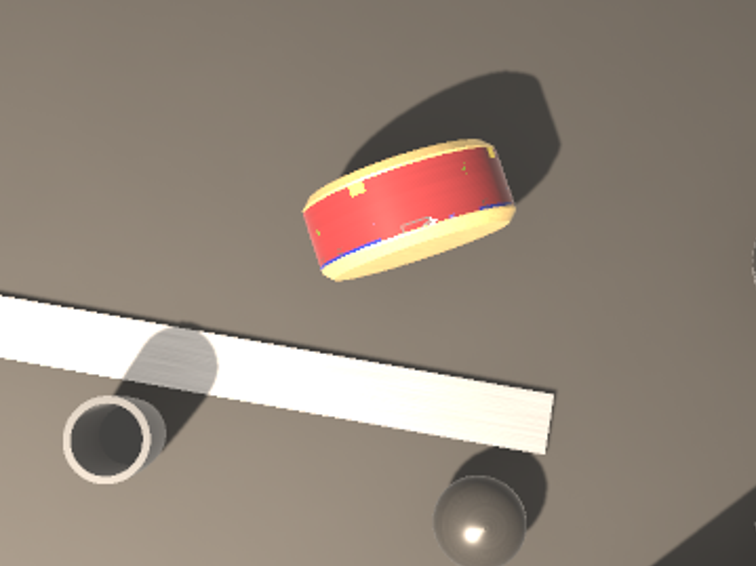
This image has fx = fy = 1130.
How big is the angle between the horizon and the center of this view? About 84 degrees
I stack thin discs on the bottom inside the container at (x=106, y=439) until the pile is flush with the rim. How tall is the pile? About 2.2 inches
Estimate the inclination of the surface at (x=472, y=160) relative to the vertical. About 51 degrees
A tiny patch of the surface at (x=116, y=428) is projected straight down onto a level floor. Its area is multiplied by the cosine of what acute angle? About 1 degree
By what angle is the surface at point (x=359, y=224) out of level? About 36 degrees
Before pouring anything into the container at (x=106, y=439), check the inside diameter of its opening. About 1.1 inches
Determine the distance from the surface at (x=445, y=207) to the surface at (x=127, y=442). About 7.0 inches
